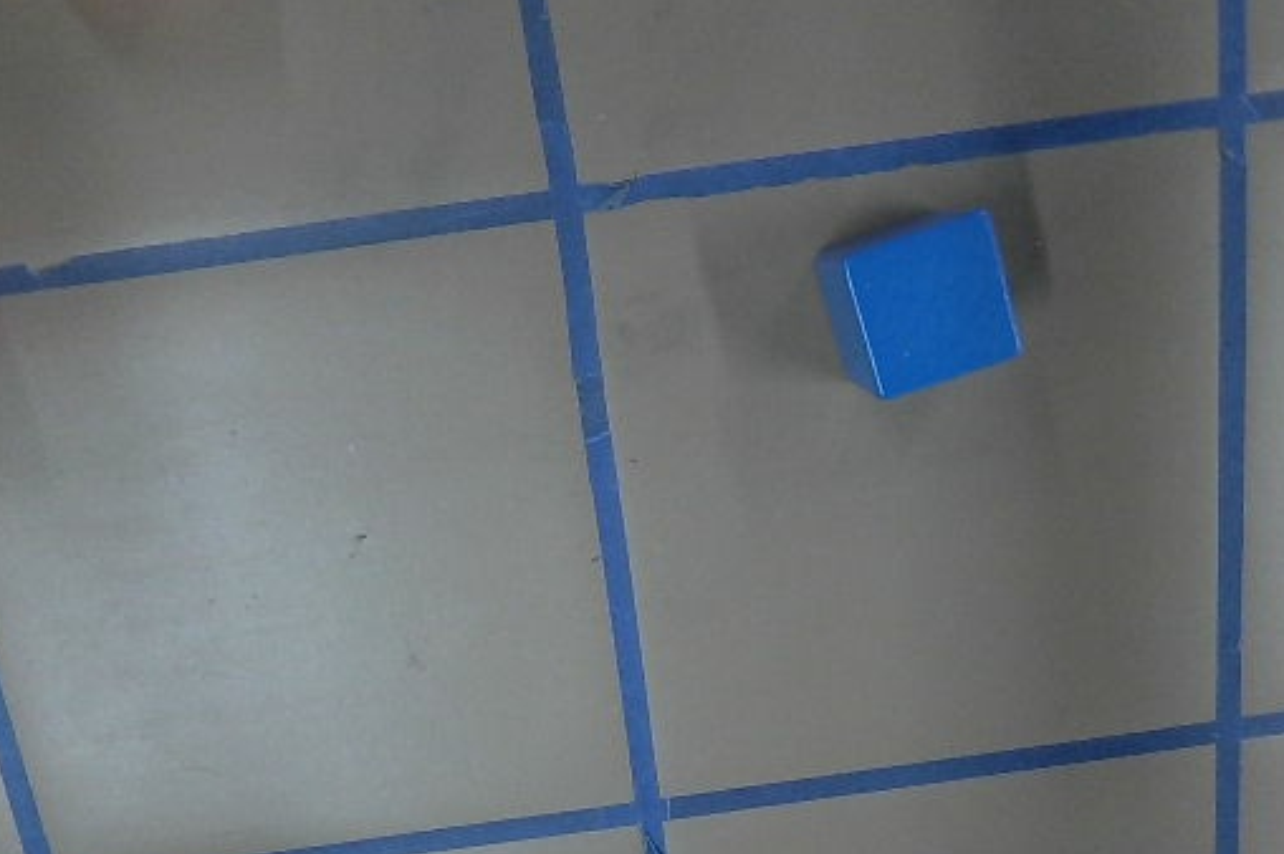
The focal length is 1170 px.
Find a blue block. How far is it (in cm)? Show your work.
Pixel: (918, 299)
Edge pixels: (836, 329), (1004, 282)
Size in pixels = sqrt((1004 - 836)^2 + (329 - 282)^2) = 174 px
Real size: about 5.7 cm
Distance = focal length * real size / size in pixels = 1170 * 5.7 / 174 = 38.3 cm
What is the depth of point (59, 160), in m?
0.40
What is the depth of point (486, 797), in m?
0.47
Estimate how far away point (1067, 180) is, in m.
0.42
